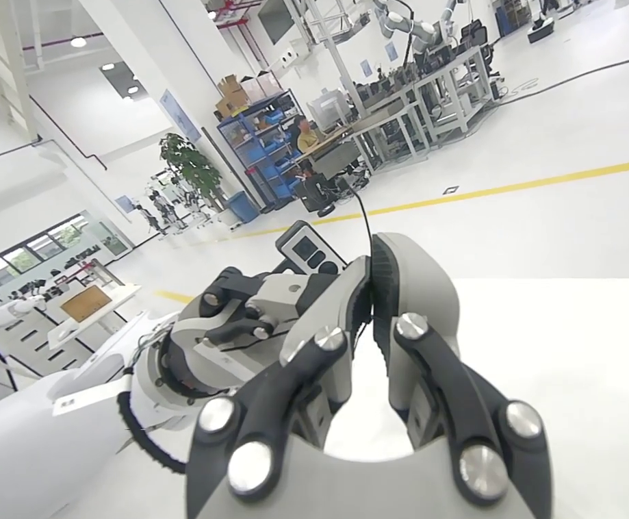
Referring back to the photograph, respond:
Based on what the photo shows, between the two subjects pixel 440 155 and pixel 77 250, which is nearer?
pixel 440 155

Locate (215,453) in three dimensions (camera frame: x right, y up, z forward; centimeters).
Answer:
(-1.9, -4.0, 6.8)

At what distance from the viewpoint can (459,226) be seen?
77.45 inches

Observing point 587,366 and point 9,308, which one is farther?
point 9,308

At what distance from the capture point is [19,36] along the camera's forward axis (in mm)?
5767

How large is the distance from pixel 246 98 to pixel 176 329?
5455 mm

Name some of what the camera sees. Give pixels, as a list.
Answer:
- zip tie [363,216]

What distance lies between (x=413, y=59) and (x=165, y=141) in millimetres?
4186

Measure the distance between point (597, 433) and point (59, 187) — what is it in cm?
831.5

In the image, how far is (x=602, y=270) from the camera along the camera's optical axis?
1.077 meters

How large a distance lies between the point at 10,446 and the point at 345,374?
0.257 m

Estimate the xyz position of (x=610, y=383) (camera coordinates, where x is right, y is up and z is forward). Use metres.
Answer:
(0.311, -0.131, 0.271)

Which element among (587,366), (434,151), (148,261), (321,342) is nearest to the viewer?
(321,342)

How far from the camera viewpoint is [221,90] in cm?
519.9

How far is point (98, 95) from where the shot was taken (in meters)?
6.609

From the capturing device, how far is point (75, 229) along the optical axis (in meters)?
6.768

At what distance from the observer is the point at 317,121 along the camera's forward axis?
413.4cm

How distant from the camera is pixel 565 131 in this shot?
7.054 ft
